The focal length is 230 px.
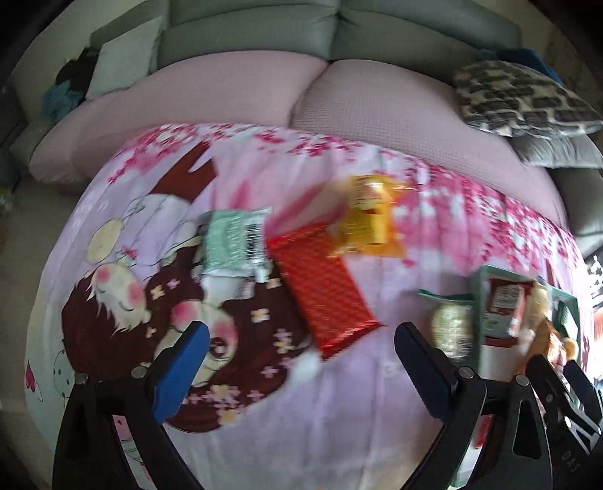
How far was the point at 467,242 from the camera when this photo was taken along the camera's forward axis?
0.736 ft

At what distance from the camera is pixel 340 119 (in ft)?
1.104

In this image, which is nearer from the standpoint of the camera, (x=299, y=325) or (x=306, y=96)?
(x=299, y=325)

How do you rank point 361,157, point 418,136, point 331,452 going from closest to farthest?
1. point 331,452
2. point 361,157
3. point 418,136

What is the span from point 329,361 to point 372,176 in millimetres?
173

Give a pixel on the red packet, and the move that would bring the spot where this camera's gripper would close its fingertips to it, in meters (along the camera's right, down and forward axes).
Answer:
[324, 286], offset (0.020, -0.012, 0.063)

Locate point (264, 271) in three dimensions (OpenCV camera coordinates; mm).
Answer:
(-32, 11, 207)

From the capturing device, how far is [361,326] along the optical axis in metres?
0.178

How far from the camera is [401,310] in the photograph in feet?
0.629

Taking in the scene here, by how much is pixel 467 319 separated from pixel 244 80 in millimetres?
604

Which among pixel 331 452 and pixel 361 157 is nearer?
pixel 331 452

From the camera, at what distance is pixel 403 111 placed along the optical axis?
33.6cm

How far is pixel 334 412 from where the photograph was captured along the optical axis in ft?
0.509

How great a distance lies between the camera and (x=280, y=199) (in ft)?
0.788

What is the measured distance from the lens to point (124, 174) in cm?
25.6

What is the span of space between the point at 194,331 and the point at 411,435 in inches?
7.68

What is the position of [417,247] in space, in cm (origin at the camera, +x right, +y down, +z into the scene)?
(12.2, -1.2, 22.0)

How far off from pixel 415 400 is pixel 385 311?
88 millimetres
